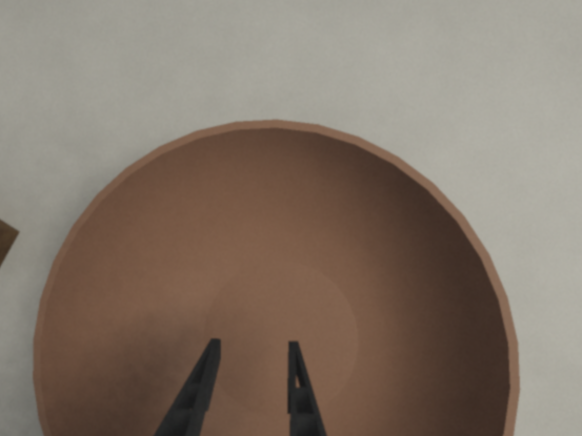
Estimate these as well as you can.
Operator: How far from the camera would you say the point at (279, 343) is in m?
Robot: Its depth is about 0.223 m.
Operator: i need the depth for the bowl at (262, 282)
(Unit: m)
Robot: I'd say 0.226 m.
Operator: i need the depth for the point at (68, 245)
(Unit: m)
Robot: About 0.184 m.
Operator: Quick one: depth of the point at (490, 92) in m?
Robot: About 0.225 m from the camera.
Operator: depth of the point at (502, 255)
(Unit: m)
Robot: The depth is 0.219 m.
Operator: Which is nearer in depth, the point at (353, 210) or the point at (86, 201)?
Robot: The point at (353, 210) is closer to the camera.
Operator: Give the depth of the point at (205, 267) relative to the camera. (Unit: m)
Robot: About 0.228 m.
